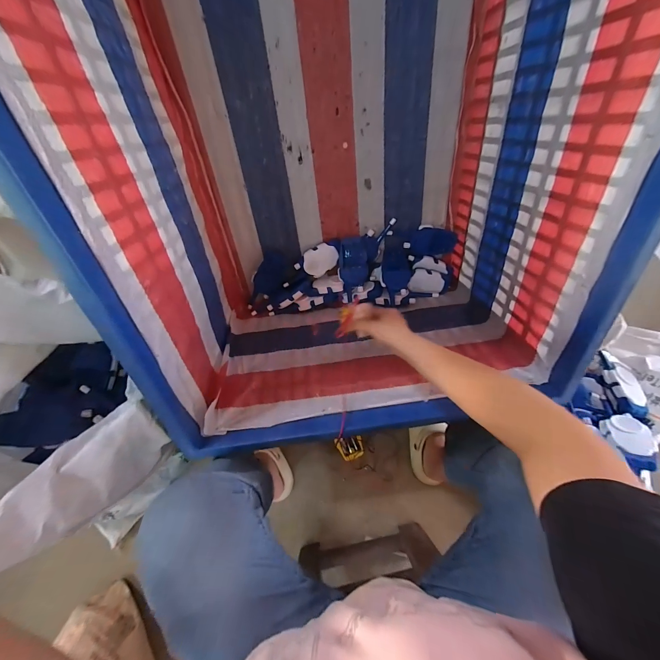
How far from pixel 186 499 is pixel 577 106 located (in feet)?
2.118

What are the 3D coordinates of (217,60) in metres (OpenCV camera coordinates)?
(-0.197, -0.473, 0.510)

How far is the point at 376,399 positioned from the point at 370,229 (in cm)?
40.7

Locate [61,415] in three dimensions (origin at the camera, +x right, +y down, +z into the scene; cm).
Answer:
(-44.5, 14.2, 48.3)

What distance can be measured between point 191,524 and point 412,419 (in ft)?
1.061

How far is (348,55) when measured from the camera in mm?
520

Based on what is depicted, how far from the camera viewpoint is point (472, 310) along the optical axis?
648mm

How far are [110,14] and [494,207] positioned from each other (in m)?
0.637

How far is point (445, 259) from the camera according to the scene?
74.0 cm

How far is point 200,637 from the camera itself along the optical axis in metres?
0.268

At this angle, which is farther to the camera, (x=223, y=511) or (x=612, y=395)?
(x=612, y=395)

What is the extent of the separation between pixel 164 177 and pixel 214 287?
0.704 feet

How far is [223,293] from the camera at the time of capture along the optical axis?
2.171ft

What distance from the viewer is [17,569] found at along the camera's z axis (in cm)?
50.6

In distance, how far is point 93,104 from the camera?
314 mm

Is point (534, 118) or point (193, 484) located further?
point (534, 118)

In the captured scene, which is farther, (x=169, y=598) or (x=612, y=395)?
(x=612, y=395)

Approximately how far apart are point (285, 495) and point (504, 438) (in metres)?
0.537

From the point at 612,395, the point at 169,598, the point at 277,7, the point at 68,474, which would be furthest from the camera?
the point at 612,395

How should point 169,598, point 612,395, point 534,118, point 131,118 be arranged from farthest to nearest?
point 612,395 → point 534,118 → point 131,118 → point 169,598

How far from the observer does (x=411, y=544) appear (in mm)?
587

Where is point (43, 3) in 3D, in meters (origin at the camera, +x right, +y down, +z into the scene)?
(-0.264, -0.301, 0.268)

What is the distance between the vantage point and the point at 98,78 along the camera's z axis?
0.326 m
